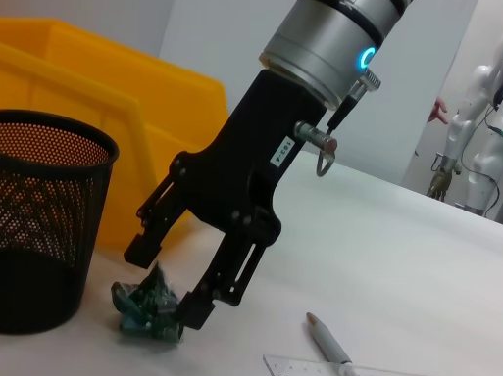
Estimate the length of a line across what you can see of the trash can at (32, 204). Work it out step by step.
True span: about 12.9 cm
Edges: (17, 332), (43, 113)
Apparent span = sqrt((43 - 17)^2 + (332 - 113)^2) = 221 px
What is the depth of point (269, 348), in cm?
38.8
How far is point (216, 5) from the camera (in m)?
0.880
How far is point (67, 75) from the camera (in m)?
0.409
